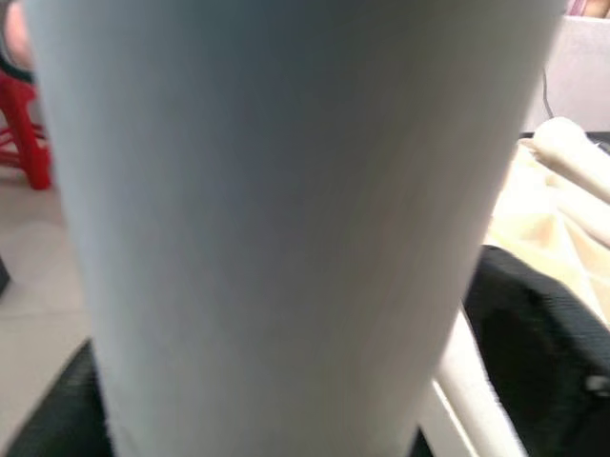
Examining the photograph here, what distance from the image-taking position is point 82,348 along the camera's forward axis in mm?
67

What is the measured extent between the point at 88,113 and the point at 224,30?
0.072ft

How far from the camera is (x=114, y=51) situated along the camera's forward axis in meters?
0.047

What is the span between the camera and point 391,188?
48mm

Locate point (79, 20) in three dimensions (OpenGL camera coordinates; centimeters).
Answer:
(-2.7, 2.5, -4.7)

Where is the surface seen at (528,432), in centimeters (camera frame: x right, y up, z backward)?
(3.8, -3.6, -6.6)

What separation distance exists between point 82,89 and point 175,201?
0.019 meters

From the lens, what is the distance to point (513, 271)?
0.239ft

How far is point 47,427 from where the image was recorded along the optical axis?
57 mm

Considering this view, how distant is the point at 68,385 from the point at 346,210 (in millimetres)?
52

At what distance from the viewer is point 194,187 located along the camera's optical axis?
0.160 ft

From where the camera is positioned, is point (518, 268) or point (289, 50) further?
point (518, 268)

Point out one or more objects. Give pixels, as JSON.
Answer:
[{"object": "red chair", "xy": [23, 133]}]

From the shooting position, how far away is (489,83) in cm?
4.8

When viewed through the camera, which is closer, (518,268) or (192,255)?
(192,255)

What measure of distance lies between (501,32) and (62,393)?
8.0cm

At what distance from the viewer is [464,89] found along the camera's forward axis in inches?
1.83
